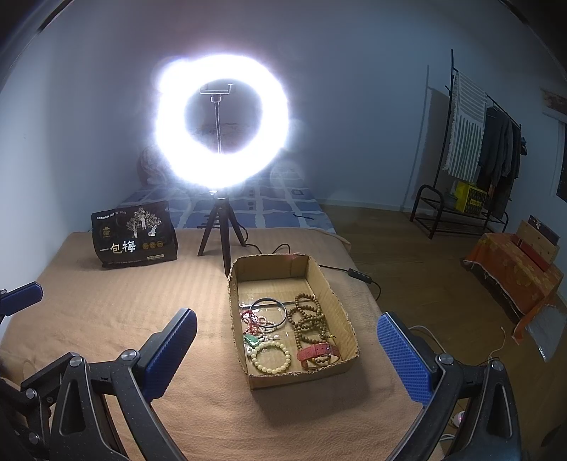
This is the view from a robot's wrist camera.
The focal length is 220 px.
Between point column 219, row 80 and point column 425, row 126, which is further from where the shot was taken? Reply in plain English. -> Point column 425, row 126, by depth.
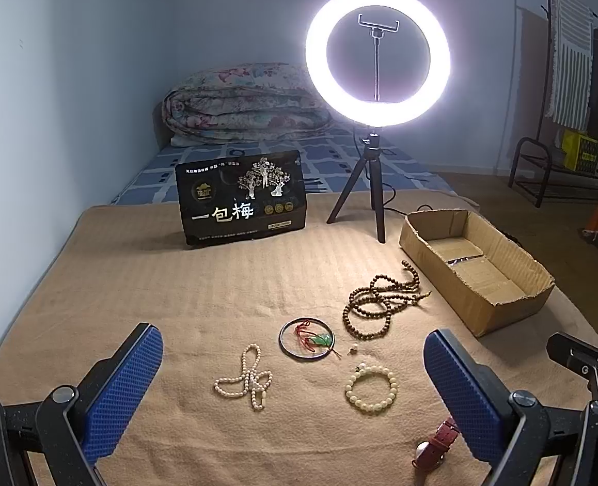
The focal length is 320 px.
Between point column 557, row 306 and point column 125, row 124, which is further from where the shot was taken? Reply in plain English. -> Point column 125, row 124, by depth.
